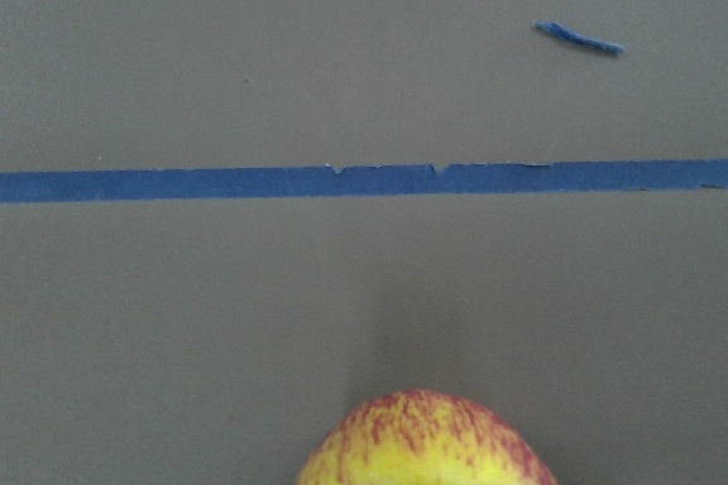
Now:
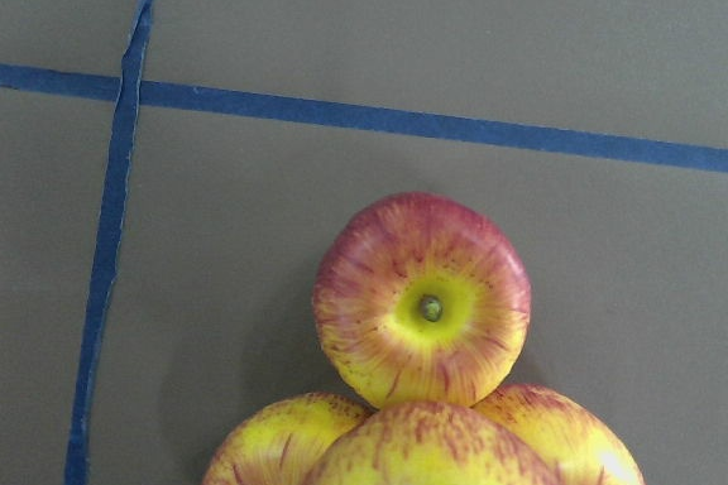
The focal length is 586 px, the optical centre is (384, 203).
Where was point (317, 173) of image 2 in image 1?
out of view
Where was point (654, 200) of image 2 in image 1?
out of view
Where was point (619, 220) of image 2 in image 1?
out of view
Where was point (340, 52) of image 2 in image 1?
out of view
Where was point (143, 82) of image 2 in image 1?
out of view
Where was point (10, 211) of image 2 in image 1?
out of view
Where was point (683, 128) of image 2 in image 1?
out of view
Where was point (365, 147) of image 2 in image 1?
out of view
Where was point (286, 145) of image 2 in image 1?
out of view
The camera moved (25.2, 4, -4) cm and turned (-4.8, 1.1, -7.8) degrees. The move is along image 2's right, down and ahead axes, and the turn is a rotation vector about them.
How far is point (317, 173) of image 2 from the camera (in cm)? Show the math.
Same point in image 1: out of view, so can't triangulate
Depth by eye ~ 23.3 cm
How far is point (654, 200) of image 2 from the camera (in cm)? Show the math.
Same point in image 1: out of view, so can't triangulate
Depth by eye ~ 23.7 cm
